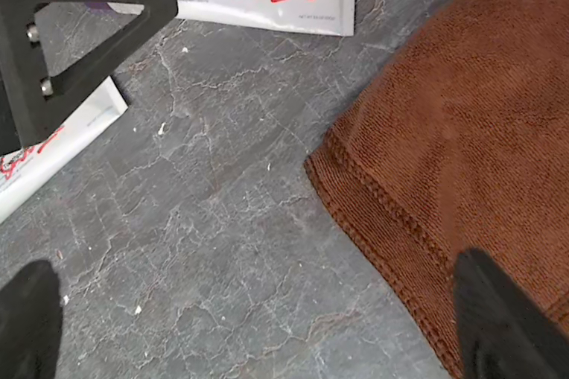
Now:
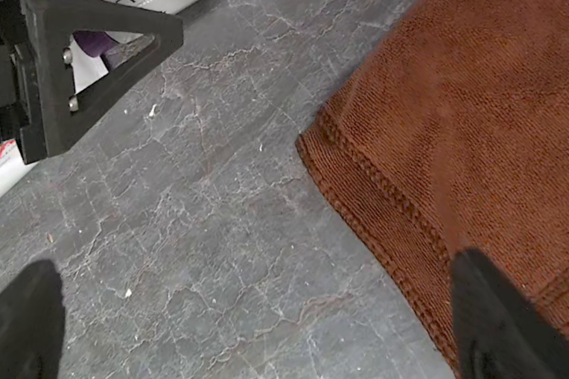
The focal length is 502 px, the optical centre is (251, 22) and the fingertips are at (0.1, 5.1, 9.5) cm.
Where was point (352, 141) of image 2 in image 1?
[360, 164]
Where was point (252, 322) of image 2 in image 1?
[261, 340]
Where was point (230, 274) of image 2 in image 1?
[239, 292]
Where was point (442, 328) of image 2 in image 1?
[447, 346]
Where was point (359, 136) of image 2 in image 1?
[367, 159]
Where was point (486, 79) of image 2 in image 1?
[490, 103]
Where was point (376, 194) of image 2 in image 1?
[384, 216]
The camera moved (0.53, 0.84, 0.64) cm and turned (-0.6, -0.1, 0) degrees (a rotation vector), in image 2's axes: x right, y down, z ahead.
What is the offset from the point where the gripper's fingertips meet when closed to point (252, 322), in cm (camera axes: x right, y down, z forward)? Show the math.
Match in image 1: (261, 340)
Lens distortion: small, but non-square pixels can throw off triangulation
Estimated depth ≈ 25.4 cm
Right of the camera ≈ 0.1 cm
Down from the camera ≈ 14.2 cm
Offset = (right, down, depth) - fingertips = (0.1, 14.2, 25.4) - (0.1, 5.1, 9.5) = (0.0, 9.1, 15.9) cm
Between the fingers? no
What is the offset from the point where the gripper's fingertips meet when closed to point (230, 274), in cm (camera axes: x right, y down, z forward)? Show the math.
Match in image 1: (239, 292)
Lens distortion: small, but non-square pixels can throw off triangulation
Estimated depth ≈ 26.5 cm
Right of the camera ≈ -1.1 cm
Down from the camera ≈ 12.4 cm
Offset = (right, down, depth) - fingertips = (-1.1, 12.4, 26.5) - (0.1, 5.1, 9.5) = (-1.2, 7.3, 17.0) cm
Between the fingers? no
